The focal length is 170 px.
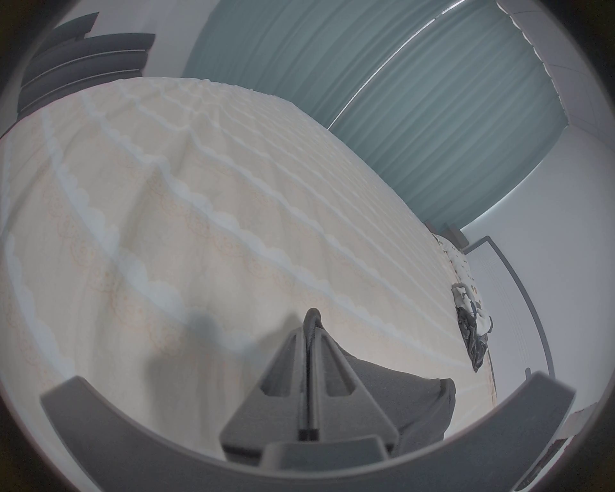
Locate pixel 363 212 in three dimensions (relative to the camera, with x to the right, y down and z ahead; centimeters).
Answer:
(12.6, -7.3, 35.5)

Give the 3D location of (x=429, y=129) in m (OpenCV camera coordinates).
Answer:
(0.994, -0.948, 0.979)

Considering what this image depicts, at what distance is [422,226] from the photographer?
39.78 inches

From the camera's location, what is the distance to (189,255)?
99 mm

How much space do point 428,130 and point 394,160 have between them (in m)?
0.400

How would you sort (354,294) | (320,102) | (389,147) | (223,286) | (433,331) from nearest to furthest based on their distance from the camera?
(223,286)
(354,294)
(433,331)
(320,102)
(389,147)

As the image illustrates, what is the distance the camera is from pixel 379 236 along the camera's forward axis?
333 mm

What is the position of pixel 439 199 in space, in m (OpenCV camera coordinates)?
(1.313, -0.458, 1.333)

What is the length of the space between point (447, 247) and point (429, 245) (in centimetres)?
54.3

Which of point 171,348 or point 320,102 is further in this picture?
point 320,102

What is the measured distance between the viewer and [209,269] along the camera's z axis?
0.104 meters

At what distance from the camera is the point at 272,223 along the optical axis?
165mm

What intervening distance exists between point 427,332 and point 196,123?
52.2 cm

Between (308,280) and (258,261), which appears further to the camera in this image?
(308,280)

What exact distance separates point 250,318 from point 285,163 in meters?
0.246

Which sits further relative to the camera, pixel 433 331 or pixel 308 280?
pixel 433 331

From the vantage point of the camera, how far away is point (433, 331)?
10.62 inches

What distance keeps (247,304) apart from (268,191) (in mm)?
133

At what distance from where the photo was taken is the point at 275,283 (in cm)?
13.1

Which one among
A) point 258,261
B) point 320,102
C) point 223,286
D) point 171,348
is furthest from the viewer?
point 320,102

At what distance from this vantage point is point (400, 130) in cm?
106.3

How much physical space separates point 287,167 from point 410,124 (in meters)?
1.420

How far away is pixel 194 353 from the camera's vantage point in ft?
0.236
